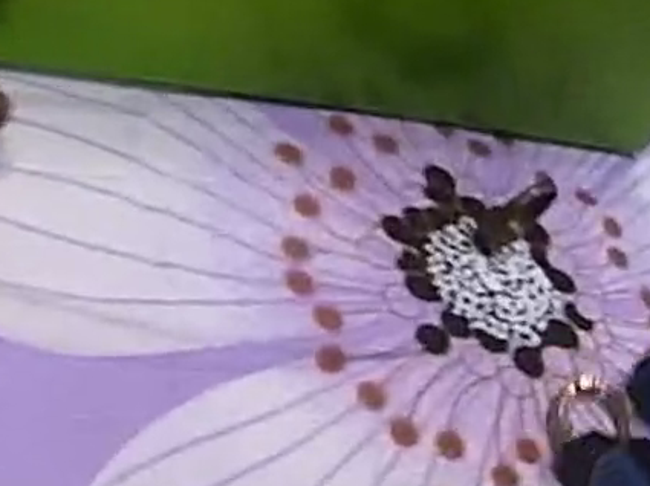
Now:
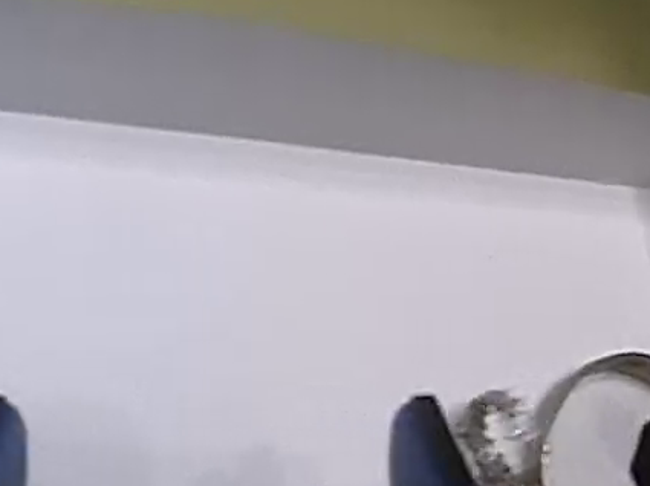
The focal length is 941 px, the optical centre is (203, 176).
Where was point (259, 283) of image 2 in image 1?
out of view
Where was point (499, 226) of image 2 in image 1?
out of view
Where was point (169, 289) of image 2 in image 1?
out of view
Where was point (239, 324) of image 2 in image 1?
out of view
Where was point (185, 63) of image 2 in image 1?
out of view
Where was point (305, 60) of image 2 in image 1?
out of view
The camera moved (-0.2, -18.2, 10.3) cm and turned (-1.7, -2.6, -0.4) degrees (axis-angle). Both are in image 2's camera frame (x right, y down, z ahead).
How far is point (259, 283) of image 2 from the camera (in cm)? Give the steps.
Same point in image 1: out of view, so can't triangulate
Estimated depth ≈ 20.0 cm
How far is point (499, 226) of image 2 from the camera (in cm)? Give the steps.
Same point in image 1: out of view, so can't triangulate
Estimated depth ≈ 22.5 cm
